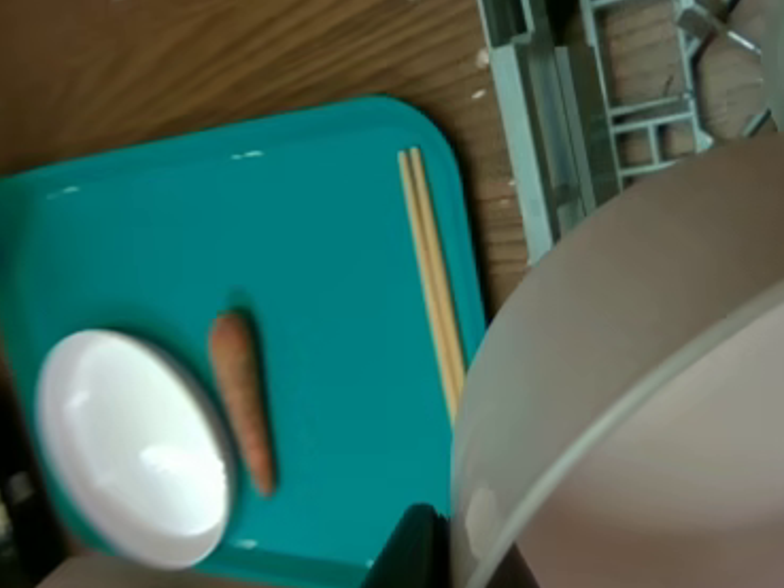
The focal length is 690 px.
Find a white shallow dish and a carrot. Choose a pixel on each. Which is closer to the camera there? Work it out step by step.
White shallow dish: pixel (137, 459), depth ~ 52.3 cm
Carrot: pixel (230, 334), depth ~ 41.9 cm
Compare the depths: 41.9 < 52.3
Closer to the camera: carrot
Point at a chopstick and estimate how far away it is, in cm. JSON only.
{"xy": [442, 323], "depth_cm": 37.6}
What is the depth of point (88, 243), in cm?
48.8
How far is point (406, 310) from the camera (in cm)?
38.6
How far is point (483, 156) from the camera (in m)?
0.345
